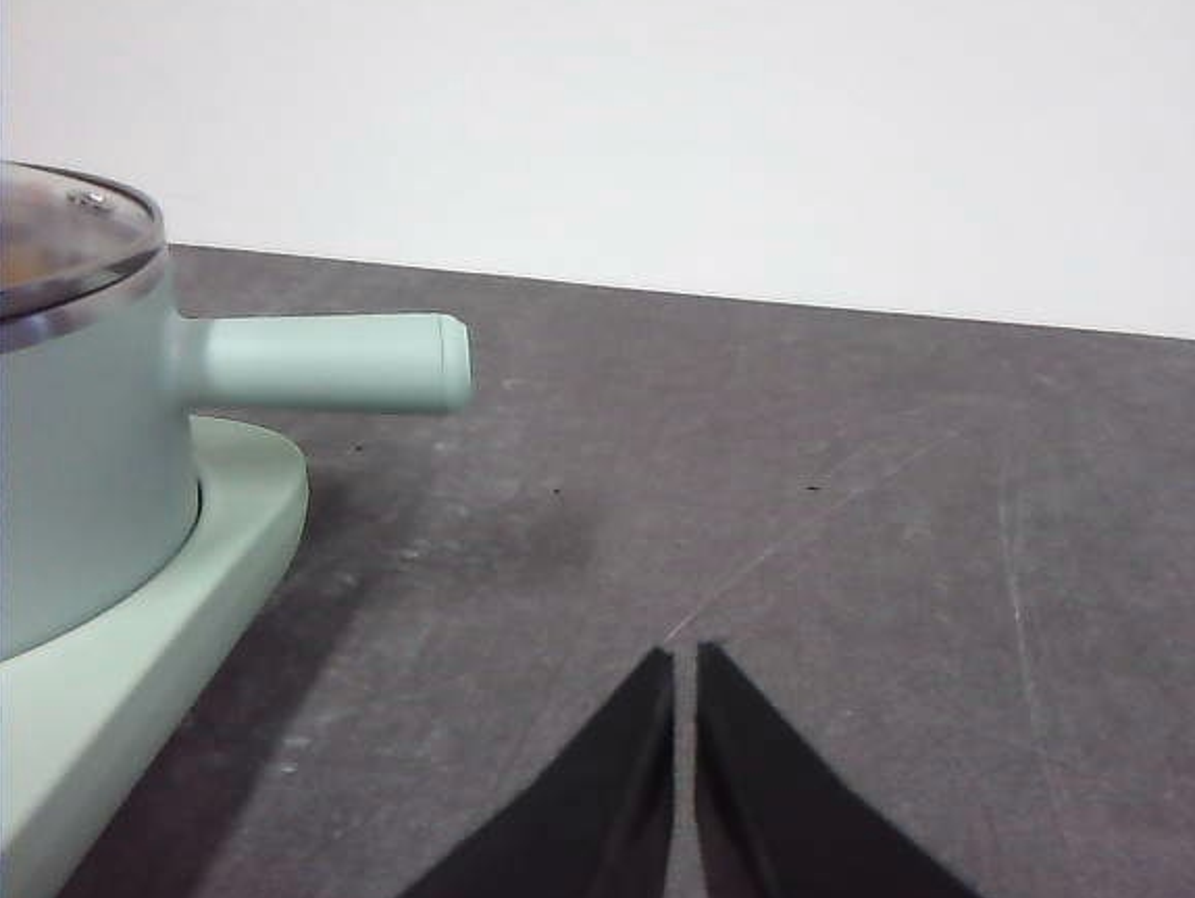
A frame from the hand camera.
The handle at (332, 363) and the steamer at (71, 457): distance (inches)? 2.8 inches
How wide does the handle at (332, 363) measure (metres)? 0.029 metres
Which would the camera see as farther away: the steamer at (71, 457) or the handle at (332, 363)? the handle
